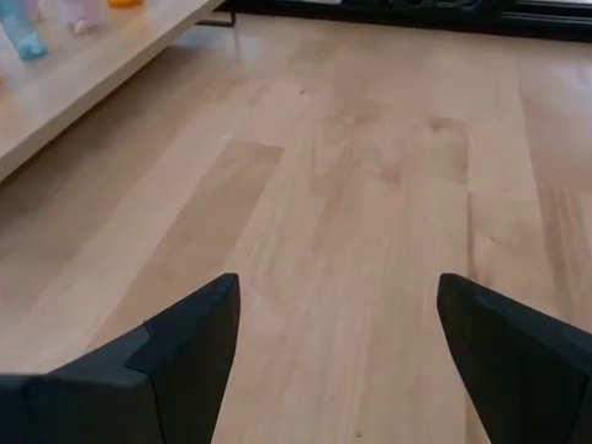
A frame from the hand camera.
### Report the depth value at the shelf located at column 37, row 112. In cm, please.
28

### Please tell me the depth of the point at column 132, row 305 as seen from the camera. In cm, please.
22

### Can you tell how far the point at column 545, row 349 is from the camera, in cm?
6

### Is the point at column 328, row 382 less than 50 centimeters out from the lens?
yes

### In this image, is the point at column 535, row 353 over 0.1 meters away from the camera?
no

